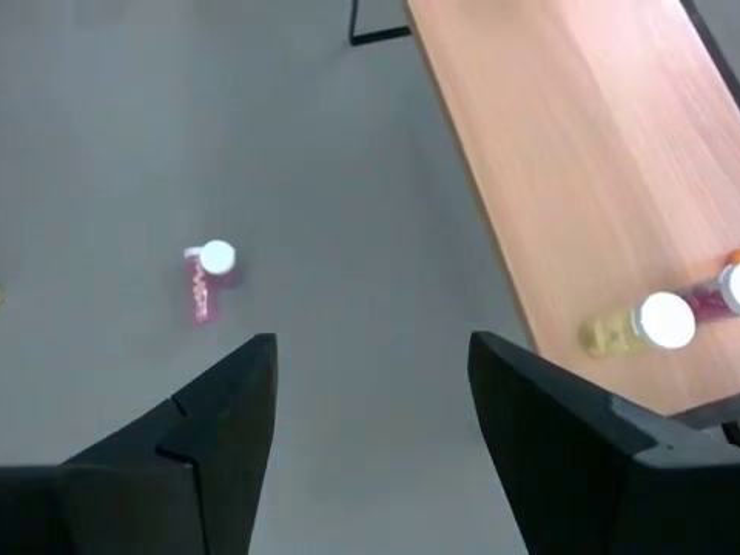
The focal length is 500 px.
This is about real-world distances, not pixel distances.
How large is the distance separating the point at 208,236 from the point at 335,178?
0.129 metres

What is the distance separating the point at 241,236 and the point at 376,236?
123 millimetres

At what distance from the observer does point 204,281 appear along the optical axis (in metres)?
0.427

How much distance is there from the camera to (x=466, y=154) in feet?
1.067

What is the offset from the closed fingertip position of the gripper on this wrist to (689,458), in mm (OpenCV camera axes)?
(34, 3, -49)

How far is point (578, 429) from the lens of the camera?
0.071m

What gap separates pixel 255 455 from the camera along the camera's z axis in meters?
0.082

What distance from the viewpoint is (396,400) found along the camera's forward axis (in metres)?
0.423

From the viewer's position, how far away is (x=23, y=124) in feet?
1.488

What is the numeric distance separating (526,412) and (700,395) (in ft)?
0.885

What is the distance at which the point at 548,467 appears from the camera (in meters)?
0.079

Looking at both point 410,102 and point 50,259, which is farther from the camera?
point 410,102

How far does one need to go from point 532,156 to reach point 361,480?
27.4cm

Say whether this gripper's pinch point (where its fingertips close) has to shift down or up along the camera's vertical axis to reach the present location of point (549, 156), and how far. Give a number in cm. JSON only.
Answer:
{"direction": "up", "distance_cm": 9.6}

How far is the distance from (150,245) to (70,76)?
200mm

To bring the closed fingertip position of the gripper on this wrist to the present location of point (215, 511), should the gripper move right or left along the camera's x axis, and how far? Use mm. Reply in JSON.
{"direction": "left", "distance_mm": 23}

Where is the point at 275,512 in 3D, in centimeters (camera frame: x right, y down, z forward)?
(-7.4, 18.4, 38.8)

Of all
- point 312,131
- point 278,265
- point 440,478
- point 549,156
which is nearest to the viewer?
point 549,156

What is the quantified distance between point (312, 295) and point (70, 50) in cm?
35.0

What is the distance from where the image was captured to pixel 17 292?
1.350 ft

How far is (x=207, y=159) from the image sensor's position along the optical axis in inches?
18.27

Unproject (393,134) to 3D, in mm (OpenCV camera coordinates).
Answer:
(23, -138, 490)

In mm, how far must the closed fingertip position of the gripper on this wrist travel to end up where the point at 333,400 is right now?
320

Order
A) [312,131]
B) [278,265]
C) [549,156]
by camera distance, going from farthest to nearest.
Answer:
[312,131] → [278,265] → [549,156]

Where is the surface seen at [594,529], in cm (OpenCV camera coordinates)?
(3.0, 3.4, 6.9)

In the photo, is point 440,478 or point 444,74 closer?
point 444,74

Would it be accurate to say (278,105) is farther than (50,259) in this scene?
Yes
